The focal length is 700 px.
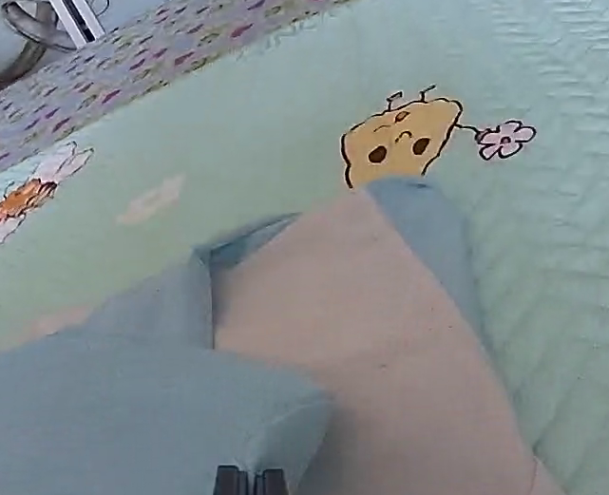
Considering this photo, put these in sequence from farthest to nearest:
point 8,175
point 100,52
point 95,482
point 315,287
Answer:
point 100,52 → point 8,175 → point 315,287 → point 95,482

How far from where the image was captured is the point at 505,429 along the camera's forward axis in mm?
191

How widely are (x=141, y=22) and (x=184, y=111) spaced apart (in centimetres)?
76.7

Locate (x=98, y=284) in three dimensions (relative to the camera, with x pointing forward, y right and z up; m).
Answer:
(0.402, -0.120, -0.021)

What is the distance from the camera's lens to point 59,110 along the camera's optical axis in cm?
94.6

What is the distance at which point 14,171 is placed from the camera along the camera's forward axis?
740 millimetres

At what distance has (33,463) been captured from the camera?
23.4 cm

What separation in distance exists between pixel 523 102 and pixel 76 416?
0.869 ft

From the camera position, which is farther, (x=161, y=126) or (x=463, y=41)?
(x=161, y=126)

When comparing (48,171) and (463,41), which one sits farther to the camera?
(48,171)

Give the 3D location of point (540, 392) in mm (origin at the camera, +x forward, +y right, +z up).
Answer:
(198, 70, -41)

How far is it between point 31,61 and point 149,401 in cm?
236.3

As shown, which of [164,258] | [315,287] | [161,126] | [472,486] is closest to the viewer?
[472,486]

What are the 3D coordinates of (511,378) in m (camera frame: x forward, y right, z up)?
(0.207, 0.063, -0.039)

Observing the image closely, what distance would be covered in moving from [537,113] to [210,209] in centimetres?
19.3

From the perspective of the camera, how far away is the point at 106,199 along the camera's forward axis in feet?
1.69

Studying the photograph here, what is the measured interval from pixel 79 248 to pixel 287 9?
0.46 meters

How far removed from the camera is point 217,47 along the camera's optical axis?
0.80 m

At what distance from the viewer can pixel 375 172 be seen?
355 mm

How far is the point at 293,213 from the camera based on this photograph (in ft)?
1.15

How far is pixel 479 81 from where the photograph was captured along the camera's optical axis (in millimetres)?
395

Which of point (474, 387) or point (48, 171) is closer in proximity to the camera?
point (474, 387)

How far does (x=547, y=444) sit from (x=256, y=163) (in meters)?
0.30
